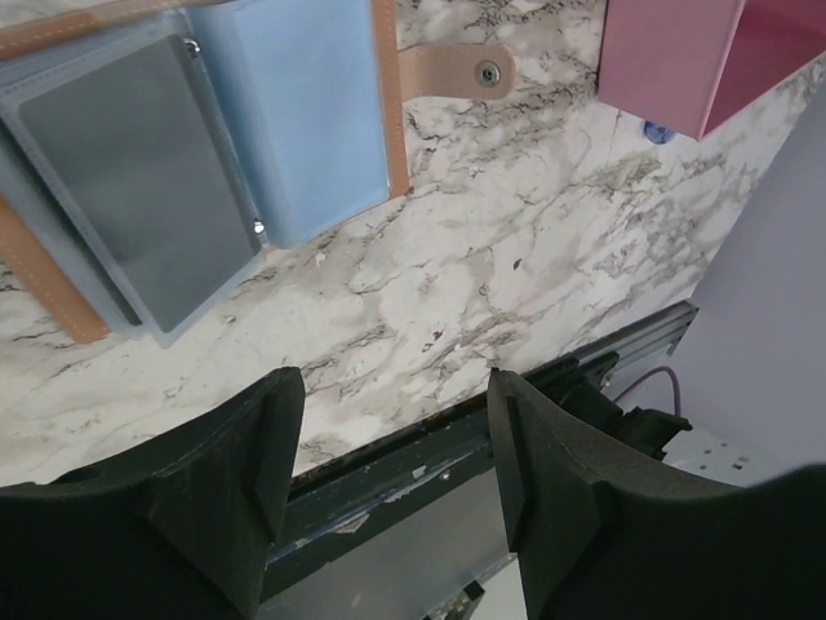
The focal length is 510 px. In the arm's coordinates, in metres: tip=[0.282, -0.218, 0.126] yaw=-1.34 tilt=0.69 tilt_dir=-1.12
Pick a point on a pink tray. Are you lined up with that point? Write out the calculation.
Pink tray: at (687, 63)
Where the gripper would land, going straight down: (251, 240)
Offset right in the image ≈ 0.220 m
Offset up in the image ≈ 0.039 m
Image right, in the arm's axes = (cos(yaw), sin(yaw)) = (cos(-1.34), sin(-1.34)) = (0.229, -0.973)
Image up, in the arm's axes = (-sin(yaw), cos(yaw)) = (0.973, 0.229)
Move = offset right * image right + offset up * image up = 0.220 * (0.229, -0.973) + 0.039 * (0.973, 0.229) = (0.088, -0.205) m
Target = tip + move = (0.282, -0.218) + (0.088, -0.205) = (0.370, -0.423) m
Length of the move = sqrt(0.088^2 + (-0.205)^2) = 0.223 m
Lined up (within 0.02 m)? 0.223 >= 0.02, so no
